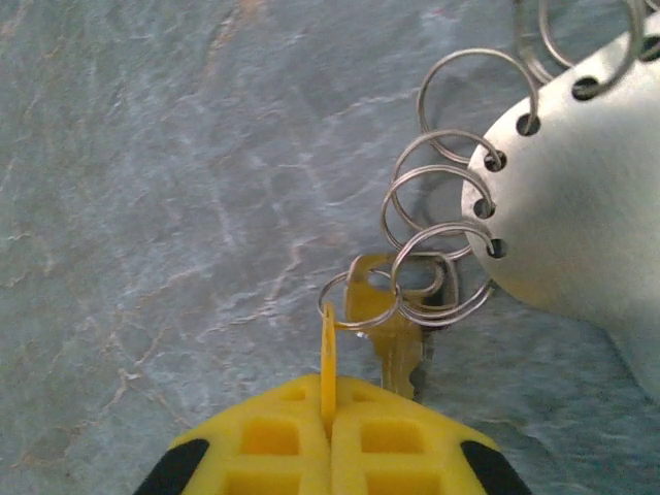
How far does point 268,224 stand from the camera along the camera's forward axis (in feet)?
0.378

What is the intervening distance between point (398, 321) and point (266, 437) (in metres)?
0.039

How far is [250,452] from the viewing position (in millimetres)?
69

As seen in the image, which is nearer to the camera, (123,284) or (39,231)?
(123,284)

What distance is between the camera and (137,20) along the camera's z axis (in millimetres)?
133

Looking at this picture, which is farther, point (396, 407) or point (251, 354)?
point (251, 354)

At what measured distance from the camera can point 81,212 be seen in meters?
0.165

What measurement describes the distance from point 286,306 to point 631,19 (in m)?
0.098

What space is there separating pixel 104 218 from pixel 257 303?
3.20 inches

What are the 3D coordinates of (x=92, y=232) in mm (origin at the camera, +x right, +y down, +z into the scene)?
(-98, -5, 163)

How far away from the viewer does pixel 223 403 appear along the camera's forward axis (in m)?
0.135

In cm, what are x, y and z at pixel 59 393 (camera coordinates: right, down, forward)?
(-13.4, 7.3, 19.5)

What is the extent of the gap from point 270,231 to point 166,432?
97mm

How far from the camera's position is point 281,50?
10.6cm

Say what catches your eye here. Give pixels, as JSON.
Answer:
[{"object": "keyring", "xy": [356, 326]}]

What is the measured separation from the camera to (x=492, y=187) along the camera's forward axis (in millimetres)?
83

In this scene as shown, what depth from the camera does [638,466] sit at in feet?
0.250

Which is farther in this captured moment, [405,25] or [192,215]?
[192,215]
